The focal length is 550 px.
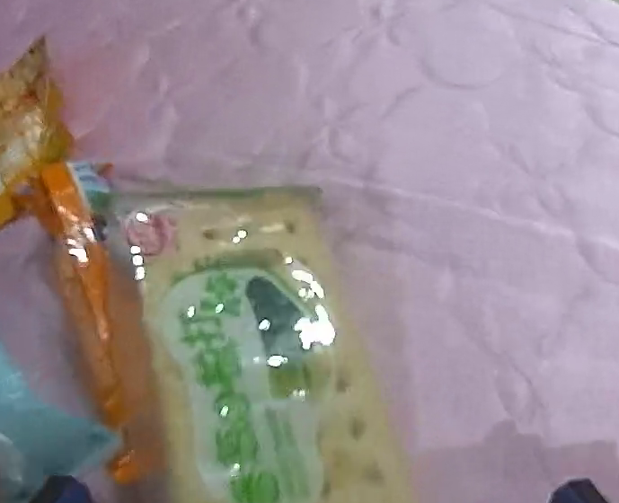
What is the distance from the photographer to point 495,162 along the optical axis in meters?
0.185

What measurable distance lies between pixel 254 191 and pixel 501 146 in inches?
3.66

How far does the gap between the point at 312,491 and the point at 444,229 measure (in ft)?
0.306

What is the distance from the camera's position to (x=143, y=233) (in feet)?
0.455

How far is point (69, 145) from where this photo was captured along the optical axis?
0.598 ft

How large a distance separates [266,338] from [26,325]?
83 millimetres

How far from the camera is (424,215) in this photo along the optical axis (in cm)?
17.2

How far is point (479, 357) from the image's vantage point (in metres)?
0.145

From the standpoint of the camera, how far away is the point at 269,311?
133 millimetres

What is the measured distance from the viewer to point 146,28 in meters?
0.241

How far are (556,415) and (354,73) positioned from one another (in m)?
0.149

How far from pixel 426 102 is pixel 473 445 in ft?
0.423

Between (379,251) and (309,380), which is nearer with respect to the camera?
(309,380)

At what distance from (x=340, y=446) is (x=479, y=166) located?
0.112m

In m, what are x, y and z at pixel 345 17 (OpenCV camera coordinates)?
(0.016, -0.109, 0.238)

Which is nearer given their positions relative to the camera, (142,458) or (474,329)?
(142,458)

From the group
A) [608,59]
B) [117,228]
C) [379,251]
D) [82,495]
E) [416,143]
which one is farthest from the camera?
[608,59]

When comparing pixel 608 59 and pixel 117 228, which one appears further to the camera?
pixel 608 59

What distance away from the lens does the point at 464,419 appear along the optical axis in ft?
0.442

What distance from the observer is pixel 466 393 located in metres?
0.139

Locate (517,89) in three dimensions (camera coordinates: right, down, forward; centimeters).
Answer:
(8.4, -6.9, 20.8)

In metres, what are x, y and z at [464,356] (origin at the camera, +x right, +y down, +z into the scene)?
(0.043, 0.028, 0.145)

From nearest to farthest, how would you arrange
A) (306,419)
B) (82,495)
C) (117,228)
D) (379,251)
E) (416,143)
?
(82,495) < (306,419) < (117,228) < (379,251) < (416,143)
